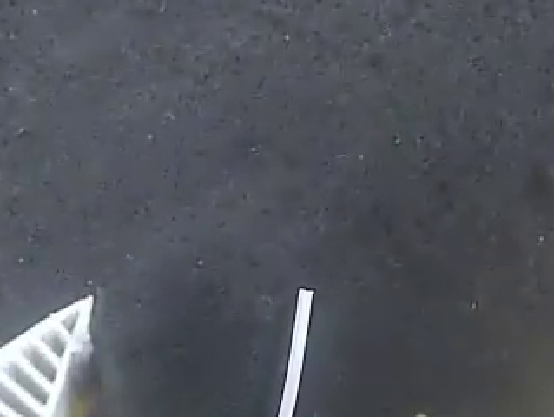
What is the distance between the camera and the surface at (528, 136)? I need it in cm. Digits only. 20.1
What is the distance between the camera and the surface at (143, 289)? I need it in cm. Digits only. 17.4
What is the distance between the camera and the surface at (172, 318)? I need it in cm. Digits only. 17.7
